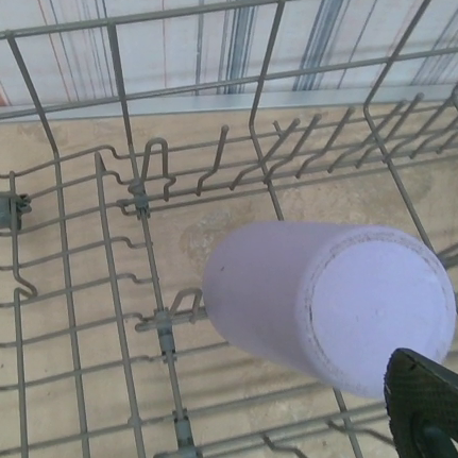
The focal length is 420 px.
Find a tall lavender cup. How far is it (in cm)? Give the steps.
Position in the image: (318, 299)
Opposite edges: (303, 371), (359, 225)
Span in the image = √((359 − 303)² + (371 − 225)²) = 156 px
Actual span ≈ 5.9 cm
Distance from the camera = focal length × actual span ÷ span in the image = 420 × 5.9 ÷ 156 = 15.9 cm
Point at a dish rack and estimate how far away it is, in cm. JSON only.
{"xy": [141, 184], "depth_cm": 34.4}
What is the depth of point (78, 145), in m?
0.412
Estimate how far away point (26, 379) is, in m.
0.318
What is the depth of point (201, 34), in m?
0.400
